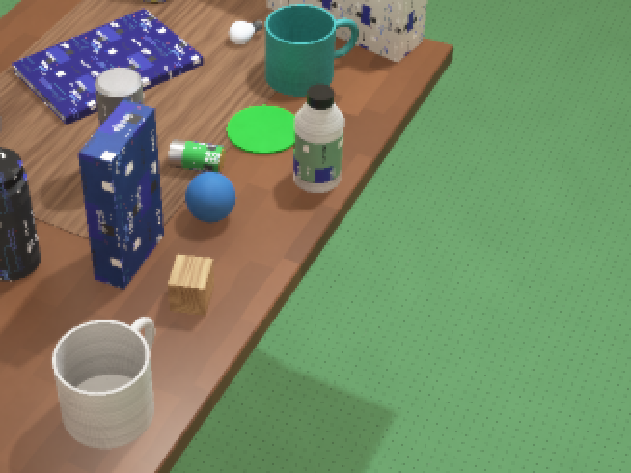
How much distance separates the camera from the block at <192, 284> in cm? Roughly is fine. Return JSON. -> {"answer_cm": 123}
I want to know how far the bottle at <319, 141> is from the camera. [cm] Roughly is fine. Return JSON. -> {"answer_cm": 135}
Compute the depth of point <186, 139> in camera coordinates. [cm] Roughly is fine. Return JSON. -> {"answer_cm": 146}
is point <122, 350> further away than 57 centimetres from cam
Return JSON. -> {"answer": true}
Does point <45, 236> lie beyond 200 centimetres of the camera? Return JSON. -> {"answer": false}
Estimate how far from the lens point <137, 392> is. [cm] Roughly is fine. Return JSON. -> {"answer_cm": 110}
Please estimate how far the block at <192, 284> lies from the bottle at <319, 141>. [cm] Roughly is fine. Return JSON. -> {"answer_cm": 23}
